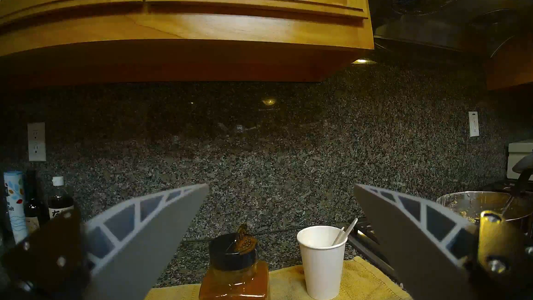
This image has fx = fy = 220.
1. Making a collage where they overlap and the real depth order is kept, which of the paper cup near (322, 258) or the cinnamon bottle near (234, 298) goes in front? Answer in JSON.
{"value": "the cinnamon bottle"}
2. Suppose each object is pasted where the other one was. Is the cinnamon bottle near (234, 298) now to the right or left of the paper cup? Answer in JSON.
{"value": "right"}
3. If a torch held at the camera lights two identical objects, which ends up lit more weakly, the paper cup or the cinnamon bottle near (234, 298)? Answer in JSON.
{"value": "the paper cup"}
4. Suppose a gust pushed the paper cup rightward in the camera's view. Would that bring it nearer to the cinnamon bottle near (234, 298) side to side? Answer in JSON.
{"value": "no"}
